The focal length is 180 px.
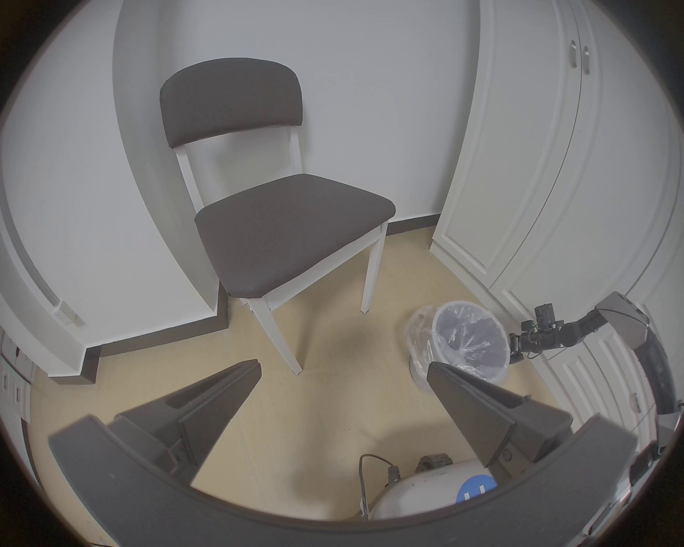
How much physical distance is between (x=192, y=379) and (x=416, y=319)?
30.17 inches

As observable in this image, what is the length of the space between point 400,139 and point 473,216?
46.8cm

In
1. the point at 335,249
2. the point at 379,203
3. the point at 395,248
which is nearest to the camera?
the point at 335,249

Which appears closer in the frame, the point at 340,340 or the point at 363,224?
the point at 363,224

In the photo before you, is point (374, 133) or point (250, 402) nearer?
point (250, 402)

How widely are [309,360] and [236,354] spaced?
26.5 cm

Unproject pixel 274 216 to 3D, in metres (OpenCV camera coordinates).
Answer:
(-0.133, -0.116, 0.344)

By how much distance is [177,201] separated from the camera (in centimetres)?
42.6

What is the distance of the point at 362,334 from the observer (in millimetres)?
643

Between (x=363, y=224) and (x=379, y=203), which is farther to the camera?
(x=379, y=203)

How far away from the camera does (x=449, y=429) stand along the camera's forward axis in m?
0.405

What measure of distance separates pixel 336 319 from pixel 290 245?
1.512ft

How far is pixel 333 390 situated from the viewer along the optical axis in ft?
1.664

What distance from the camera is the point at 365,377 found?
21.11 inches

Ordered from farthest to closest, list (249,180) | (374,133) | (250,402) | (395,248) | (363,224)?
(395,248), (374,133), (249,180), (250,402), (363,224)

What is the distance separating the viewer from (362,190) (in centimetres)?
44.4

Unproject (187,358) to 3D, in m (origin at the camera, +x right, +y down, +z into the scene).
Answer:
(-0.575, 0.312, 0.528)

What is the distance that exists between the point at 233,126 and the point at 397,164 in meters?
0.711

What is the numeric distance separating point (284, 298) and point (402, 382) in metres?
0.471

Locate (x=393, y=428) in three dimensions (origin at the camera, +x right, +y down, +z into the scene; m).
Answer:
(0.148, 0.441, 0.425)

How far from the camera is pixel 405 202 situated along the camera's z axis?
0.977m

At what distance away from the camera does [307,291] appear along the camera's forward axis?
78.0 centimetres

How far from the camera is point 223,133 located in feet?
1.135
